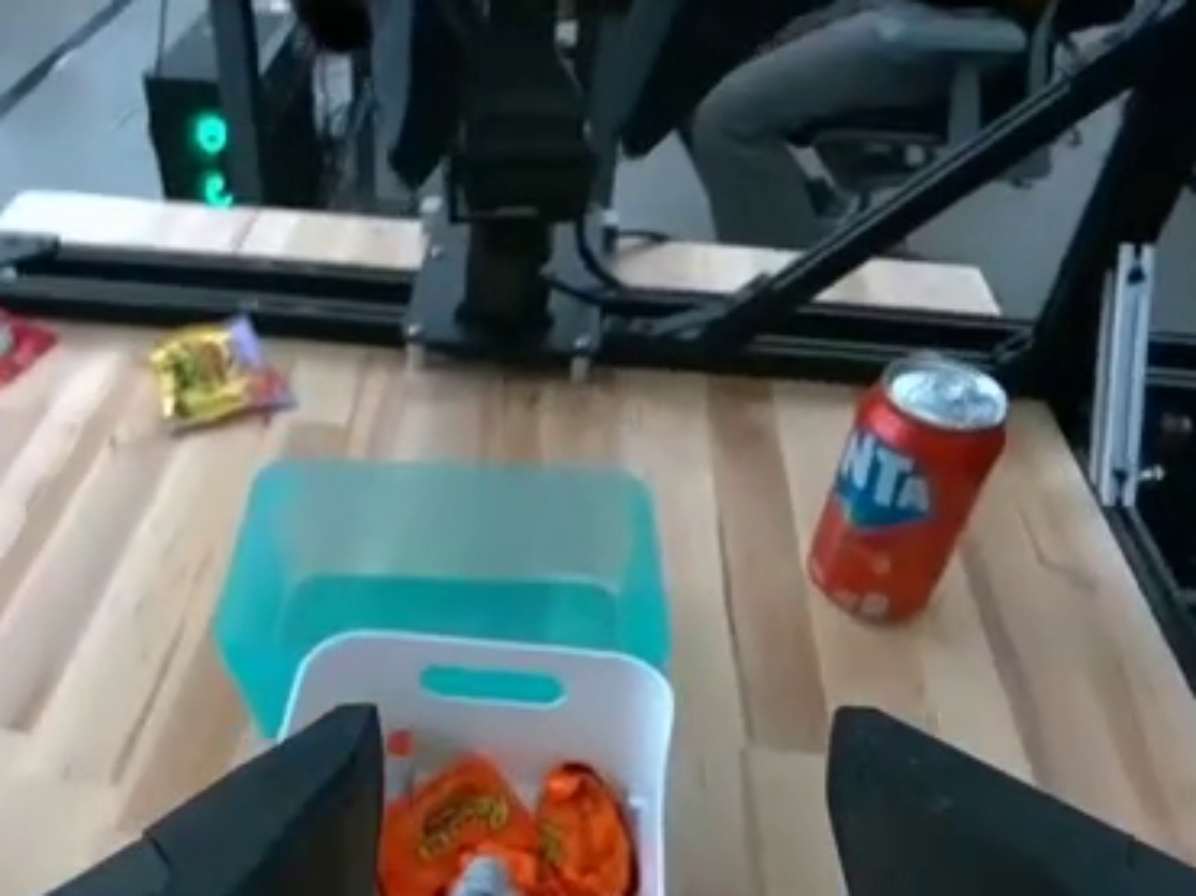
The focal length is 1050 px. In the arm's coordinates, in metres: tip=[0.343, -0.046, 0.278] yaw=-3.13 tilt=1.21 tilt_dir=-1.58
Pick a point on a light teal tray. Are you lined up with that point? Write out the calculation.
Light teal tray: at (436, 572)
Spot straight below the gripper: below the picture
Gap right in the picture ≈ -0.045 m
Gap up in the picture ≈ 0.341 m
Picture right, in the arm's axes = (cos(yaw), sin(yaw)) = (cos(-3.13), sin(-3.13)) = (-1.000, -0.012)
Picture up, in the arm's axes = (-sin(yaw), cos(yaw)) = (0.012, -1.000)
Move = gap right × picture right + gap up × picture up = -0.045 × (-1.000, -0.012) + 0.341 × (0.012, -1.000) = (0.049, -0.340) m
Goal = tip + move = (0.343, -0.046) + (0.049, -0.340) = (0.392, -0.386) m
Length of the move = √(0.049² + (-0.340)²) = 0.344 m
Lined up (within 0.02 m)? 0.344 ≥ 0.02, so no
